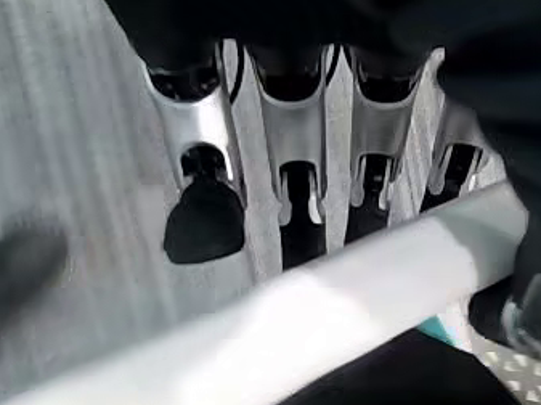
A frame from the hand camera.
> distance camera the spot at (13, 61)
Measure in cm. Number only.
63.0
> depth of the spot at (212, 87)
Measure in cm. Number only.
12.5
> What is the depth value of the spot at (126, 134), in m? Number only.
0.662
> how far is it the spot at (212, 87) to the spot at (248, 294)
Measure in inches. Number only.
1.9
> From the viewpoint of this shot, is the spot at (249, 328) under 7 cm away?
no
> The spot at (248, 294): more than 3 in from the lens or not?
yes
